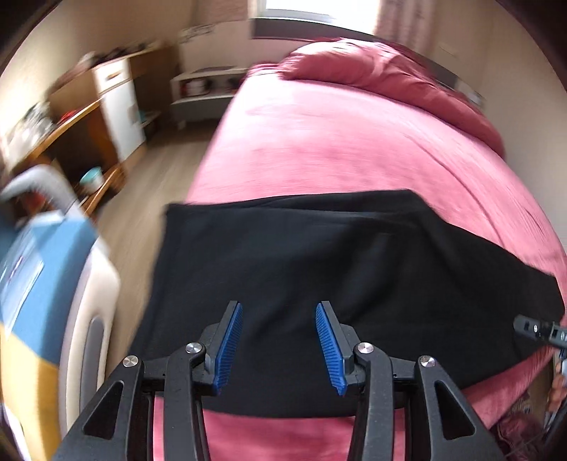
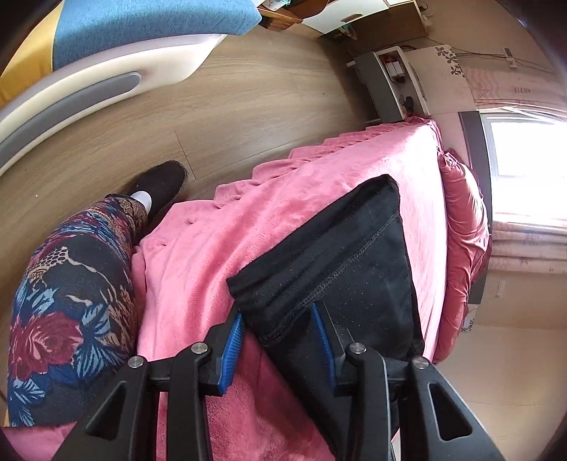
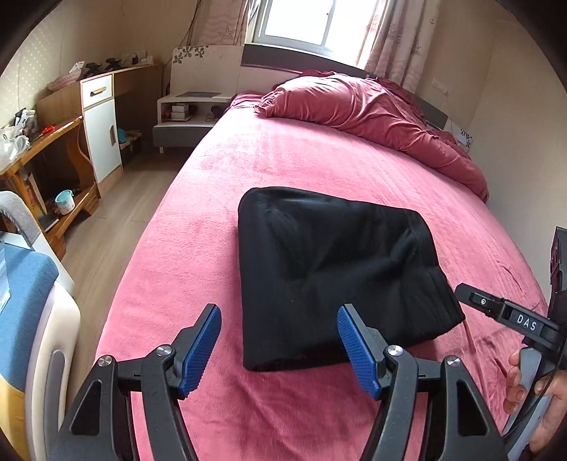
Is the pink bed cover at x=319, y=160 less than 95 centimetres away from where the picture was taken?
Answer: Yes.
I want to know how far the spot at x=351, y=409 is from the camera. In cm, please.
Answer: 17.9
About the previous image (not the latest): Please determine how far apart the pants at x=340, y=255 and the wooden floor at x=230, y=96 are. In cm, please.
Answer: 66.8
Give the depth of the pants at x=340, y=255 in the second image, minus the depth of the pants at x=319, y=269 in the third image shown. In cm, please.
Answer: -8.2
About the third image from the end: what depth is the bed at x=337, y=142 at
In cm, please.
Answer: 37.5
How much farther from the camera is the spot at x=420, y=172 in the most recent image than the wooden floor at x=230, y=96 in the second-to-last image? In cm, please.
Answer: 22.1
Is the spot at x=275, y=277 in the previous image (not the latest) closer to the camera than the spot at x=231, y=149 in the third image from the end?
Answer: Yes.
